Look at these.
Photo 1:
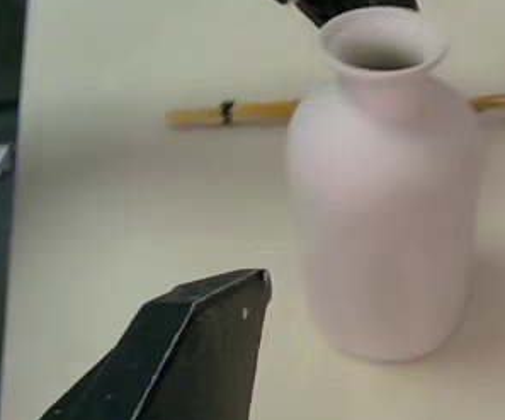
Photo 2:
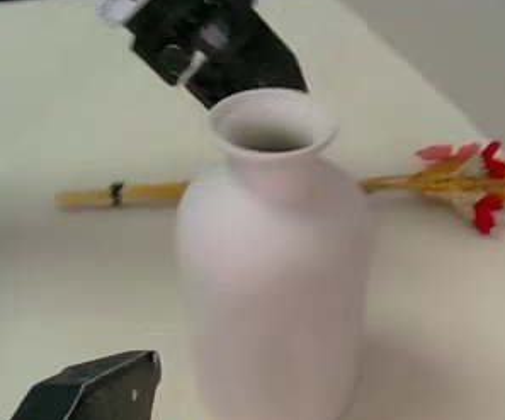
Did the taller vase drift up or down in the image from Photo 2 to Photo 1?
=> up
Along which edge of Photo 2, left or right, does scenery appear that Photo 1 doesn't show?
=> right
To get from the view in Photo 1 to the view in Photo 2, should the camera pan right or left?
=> right
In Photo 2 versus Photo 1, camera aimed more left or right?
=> right
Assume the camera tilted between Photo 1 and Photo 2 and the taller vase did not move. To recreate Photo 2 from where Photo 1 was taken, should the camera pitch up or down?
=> up
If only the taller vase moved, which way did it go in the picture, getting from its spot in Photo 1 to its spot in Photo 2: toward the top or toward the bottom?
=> toward the bottom
